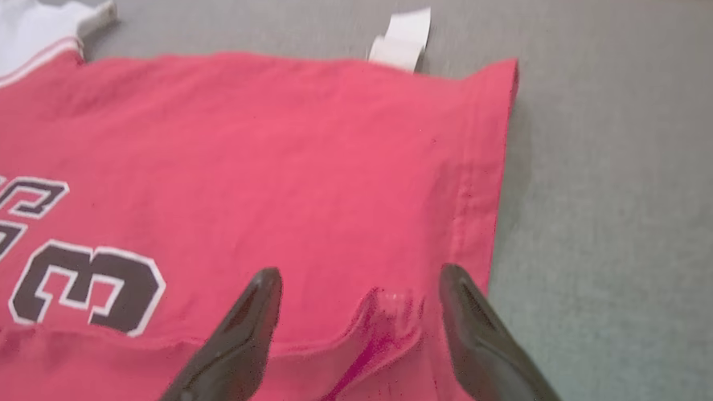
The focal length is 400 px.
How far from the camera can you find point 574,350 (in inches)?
5.65

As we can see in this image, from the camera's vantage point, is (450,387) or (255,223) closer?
(450,387)

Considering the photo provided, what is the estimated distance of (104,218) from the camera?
0.19 m

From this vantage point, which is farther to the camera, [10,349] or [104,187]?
[104,187]

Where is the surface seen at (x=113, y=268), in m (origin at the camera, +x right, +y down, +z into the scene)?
(-0.111, 0.031, 0.177)

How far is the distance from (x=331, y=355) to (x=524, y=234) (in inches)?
3.90

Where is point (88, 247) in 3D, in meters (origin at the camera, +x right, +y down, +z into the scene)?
(-0.128, 0.023, 0.185)

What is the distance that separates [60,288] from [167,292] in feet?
0.18

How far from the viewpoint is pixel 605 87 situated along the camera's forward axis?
0.687ft

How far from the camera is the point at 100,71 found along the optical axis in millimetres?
239

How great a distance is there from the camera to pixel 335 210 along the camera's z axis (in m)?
0.18

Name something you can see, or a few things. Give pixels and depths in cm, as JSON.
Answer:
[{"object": "garment", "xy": [240, 134], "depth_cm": 20.8}]

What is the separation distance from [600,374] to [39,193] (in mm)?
276

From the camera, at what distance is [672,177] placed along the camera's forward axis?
17.7cm

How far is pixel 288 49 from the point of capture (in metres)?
0.25

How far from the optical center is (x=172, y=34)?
27.6 cm
